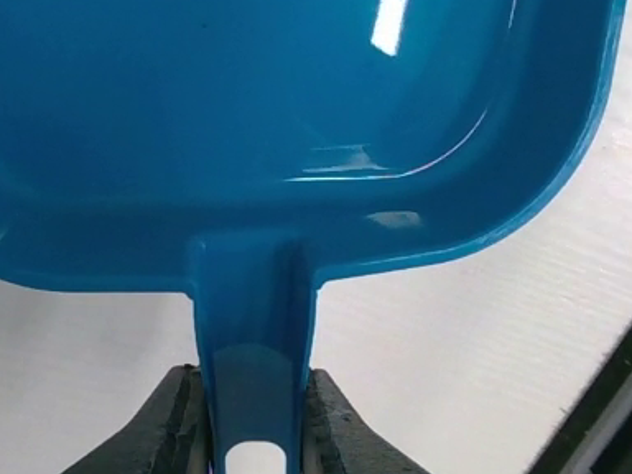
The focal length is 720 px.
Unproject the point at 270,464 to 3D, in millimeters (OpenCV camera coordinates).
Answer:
(-9, 48, 146)

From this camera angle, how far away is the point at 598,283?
0.752ft

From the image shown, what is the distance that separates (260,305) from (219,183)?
1.08 inches

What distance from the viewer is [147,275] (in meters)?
0.120

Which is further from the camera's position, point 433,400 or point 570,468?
point 570,468

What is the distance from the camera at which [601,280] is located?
0.229 meters

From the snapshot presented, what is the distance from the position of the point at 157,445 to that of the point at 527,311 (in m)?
0.160

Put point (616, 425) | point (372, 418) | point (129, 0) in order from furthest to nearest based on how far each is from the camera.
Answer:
point (616, 425), point (372, 418), point (129, 0)

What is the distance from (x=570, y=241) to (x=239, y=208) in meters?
0.125

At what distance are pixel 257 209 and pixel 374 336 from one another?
0.097 metres

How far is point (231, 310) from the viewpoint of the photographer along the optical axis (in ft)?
0.405

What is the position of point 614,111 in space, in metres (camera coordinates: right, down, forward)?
(0.083, -0.035, 0.207)

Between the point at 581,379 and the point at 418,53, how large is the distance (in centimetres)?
14.8

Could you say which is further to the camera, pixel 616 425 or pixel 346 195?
pixel 616 425

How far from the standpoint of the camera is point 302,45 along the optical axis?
0.138m

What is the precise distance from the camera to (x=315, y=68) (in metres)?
0.139

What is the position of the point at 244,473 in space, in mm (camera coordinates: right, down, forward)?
(-15, 50, 146)

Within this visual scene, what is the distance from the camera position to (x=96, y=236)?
127mm

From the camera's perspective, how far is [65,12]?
0.421 ft

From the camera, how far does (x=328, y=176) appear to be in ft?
0.464

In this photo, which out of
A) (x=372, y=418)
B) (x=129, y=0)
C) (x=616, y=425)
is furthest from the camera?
(x=616, y=425)

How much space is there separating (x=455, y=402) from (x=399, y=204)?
4.77 inches

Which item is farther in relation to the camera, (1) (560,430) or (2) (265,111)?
(1) (560,430)
